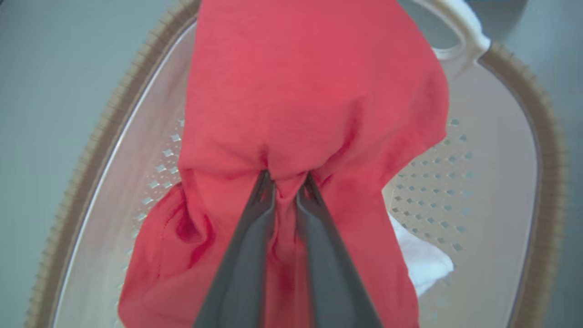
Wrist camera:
(1) Given the spot at column 509, row 164 and the spot at column 430, row 170, return the one farther from the camera.
Solution: The spot at column 430, row 170 is the more distant one.
(2) Tell me the distance between the spot at column 501, row 278 and the spot at column 509, row 164.
Solution: Estimated: 6.3cm.
(3) What distance separates the spot at column 486, row 198 from the camera?
Solution: Close to 13.3cm.
(4) Say the depth of the spot at column 523, row 54.
Solution: Its depth is about 27.5cm.
(5) Depth to the spot at column 501, row 278, please.
Solution: Looks like 11.3cm.
(6) distance camera the spot at column 521, row 163
Solution: It's 11.7cm away.
(7) the depth at the spot at column 107, row 147?
Solution: Maybe 13.0cm.
